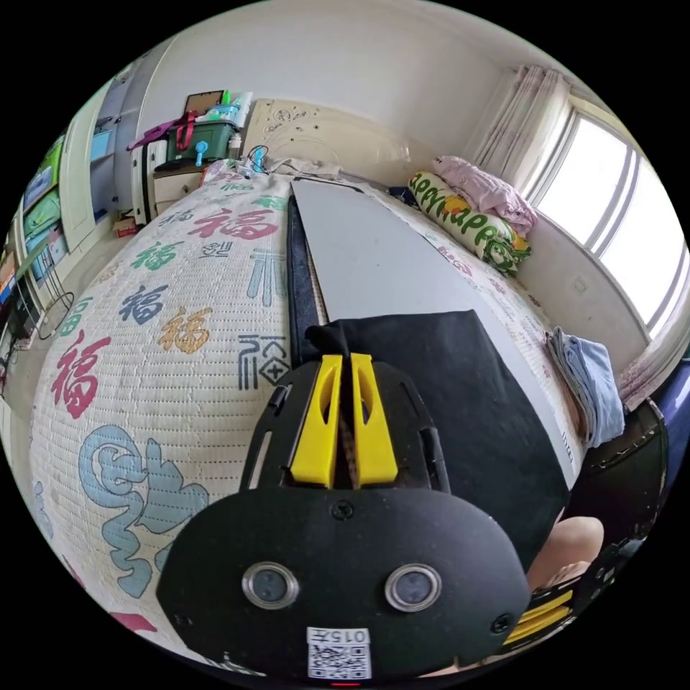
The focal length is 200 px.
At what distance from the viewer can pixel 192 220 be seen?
54.4 centimetres

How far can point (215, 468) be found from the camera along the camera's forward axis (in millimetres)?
202

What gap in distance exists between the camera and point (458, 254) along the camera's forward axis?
1.19 meters

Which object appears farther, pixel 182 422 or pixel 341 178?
pixel 341 178

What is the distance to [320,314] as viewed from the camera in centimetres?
39.4

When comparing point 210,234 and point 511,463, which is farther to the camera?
point 210,234

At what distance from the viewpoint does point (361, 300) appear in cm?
44.6

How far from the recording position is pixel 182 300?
1.061 feet

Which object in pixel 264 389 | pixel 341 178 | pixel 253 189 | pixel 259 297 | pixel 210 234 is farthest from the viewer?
pixel 341 178

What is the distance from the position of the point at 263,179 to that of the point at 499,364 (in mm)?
1888

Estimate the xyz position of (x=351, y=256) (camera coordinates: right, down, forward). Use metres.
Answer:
(0.015, -0.283, 0.564)

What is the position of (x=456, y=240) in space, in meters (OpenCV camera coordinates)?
(1.046, -1.059, 1.585)

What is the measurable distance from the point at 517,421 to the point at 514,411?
0.03m

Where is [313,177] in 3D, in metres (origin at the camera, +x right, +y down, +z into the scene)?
(-0.334, -1.712, 1.534)

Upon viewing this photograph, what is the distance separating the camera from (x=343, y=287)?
0.46m

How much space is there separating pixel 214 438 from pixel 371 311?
14.66 inches

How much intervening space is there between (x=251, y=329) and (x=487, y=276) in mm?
1521

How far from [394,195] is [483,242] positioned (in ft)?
4.47

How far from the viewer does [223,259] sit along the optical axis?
1.416 ft

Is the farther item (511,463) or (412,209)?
(412,209)

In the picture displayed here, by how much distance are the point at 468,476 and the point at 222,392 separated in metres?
0.41

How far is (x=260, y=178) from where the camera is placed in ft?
3.81

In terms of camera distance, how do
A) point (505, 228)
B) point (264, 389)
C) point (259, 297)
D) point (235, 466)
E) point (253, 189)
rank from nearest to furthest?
point (235, 466)
point (264, 389)
point (259, 297)
point (253, 189)
point (505, 228)
